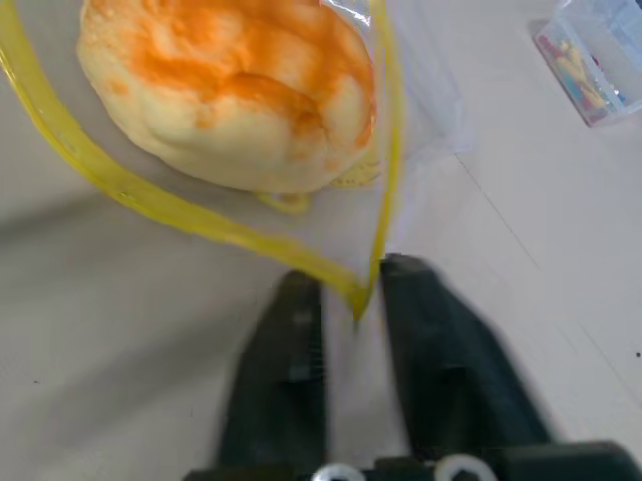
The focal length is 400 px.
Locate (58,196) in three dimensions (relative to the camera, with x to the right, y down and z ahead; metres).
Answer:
(-0.066, -0.011, 0.100)

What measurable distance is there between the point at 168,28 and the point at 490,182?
0.16m

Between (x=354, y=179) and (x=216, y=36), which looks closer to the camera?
(x=216, y=36)

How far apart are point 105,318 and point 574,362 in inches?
7.10

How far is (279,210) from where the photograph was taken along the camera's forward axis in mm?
118

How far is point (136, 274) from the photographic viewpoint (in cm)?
10.2

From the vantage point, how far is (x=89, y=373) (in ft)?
0.30

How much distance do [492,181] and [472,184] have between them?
0.051 feet

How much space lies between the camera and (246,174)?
0.10 m

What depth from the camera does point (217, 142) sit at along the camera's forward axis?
0.09m

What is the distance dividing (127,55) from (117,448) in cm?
8.6

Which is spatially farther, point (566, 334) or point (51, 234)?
point (566, 334)

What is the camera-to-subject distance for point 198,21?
3.15 inches

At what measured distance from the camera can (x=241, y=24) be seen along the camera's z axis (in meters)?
0.08

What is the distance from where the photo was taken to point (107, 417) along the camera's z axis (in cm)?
8.9

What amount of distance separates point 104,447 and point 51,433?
0.01 meters

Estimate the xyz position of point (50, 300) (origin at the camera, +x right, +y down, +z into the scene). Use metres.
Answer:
(-0.063, 0.015, 0.093)

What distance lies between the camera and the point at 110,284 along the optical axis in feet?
0.33

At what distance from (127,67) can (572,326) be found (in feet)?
0.65

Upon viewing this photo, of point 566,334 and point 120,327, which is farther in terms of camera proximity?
point 566,334

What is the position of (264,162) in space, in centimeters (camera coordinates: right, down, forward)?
(-1.2, -1.8, 9.2)
